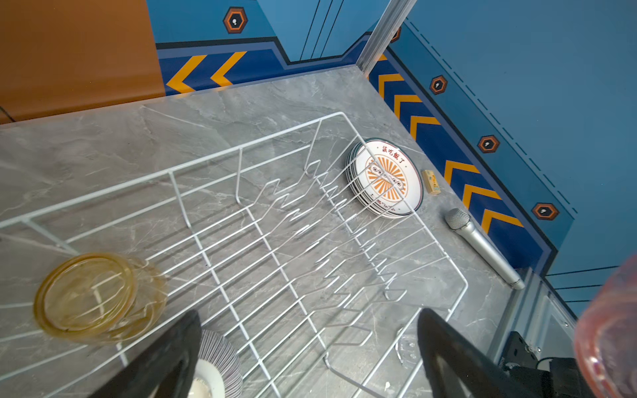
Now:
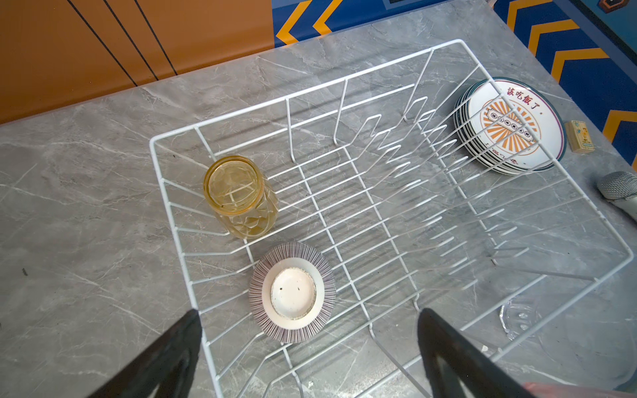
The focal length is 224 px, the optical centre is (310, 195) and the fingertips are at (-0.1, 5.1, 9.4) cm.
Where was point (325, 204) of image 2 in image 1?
[229, 272]
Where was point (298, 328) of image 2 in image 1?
out of view
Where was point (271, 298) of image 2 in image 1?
out of view
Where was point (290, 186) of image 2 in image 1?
[184, 261]
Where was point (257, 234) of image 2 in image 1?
[137, 334]
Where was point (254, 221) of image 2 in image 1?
[126, 328]
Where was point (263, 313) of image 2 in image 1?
out of view
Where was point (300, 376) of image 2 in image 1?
out of view
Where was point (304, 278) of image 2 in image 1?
[197, 387]
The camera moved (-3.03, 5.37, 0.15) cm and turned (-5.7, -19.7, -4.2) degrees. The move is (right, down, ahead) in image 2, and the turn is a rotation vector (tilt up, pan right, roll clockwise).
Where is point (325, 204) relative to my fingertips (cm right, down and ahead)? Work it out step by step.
Same point in image 1: (229, 272)
Lens distortion: small, but non-square pixels can throw off triangulation
Depth by eye ≈ 35.6 cm
Right of the camera = (x − centre x) × depth ÷ focal length = (325 − 310) × 35.6 ÷ 224 = 2.4 cm
Down from the camera = (y − centre y) × depth ÷ focal length = (204 − 195) × 35.6 ÷ 224 = 1.4 cm
From the fingertips = (right, down, depth) − fingertips = (2.4, 1.4, 35.6) − (-0.1, 5.1, 9.4) = (2.5, -3.7, 26.2) cm
Is that point where the fingertips would close? no
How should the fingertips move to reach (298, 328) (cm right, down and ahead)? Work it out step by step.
Same point in image 1: out of view, so can't triangulate
Depth by eye ≈ 24.0 cm
Right of the camera ≈ -1.3 cm
Down from the camera ≈ 13.4 cm
From the fingertips = (right, down, depth) − fingertips = (-1.3, 13.4, 24.0) − (-0.1, 5.1, 9.4) = (-1.2, 8.3, 14.6) cm
Is that point where the fingertips would close? no
